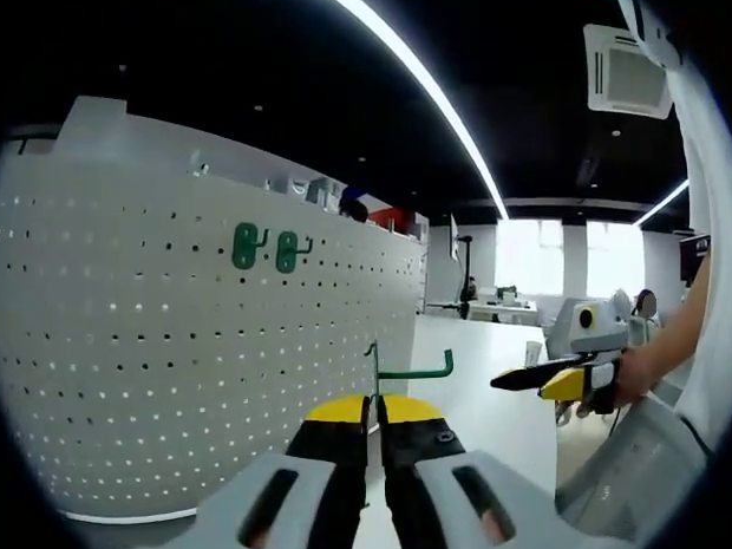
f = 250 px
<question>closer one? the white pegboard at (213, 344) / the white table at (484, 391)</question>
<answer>The white pegboard</answer>
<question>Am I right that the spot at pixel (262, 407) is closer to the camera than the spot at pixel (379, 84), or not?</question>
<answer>Yes</answer>
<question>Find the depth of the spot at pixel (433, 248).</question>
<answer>About 548.5 centimeters</answer>
